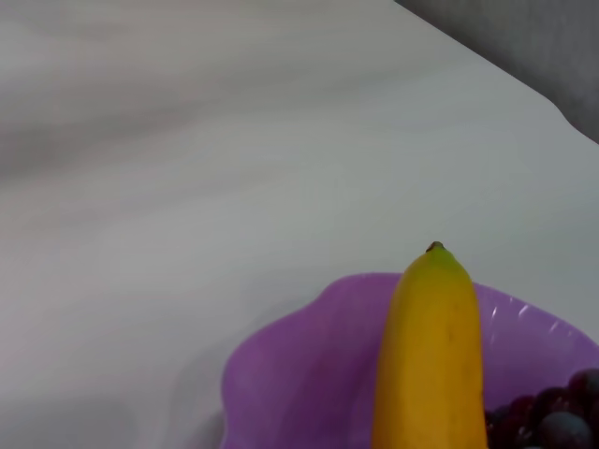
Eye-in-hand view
Prompt: what's the real distance pixel [533, 50] to pixel [345, 410]
Response: Somewhere around 529 mm.

Prompt: Compute the depth of the plate at pixel [299, 375] in camera coordinates.
Response: Estimated at 258 mm.

Prompt: Could you estimate how far pixel [49, 411] is from the camera?
Response: It's 254 mm away.

Prompt: For the log: distance between pixel [582, 428] and the plate at pixel [299, 375]?
Response: I get 115 mm.

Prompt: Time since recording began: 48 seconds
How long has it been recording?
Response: 48 seconds

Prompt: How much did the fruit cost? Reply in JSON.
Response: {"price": null, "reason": "can't tell from the photo"}

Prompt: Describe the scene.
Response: A purple dish with a wavy rim sits on a pale surface, partly cut off by the bottom and right edges of the photo. It holds a yellow banana-shaped fruit with a greenish tip and some dark, round, grape-like fruit. A grey area is visible in the upper right corner.

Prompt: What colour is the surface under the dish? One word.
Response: White

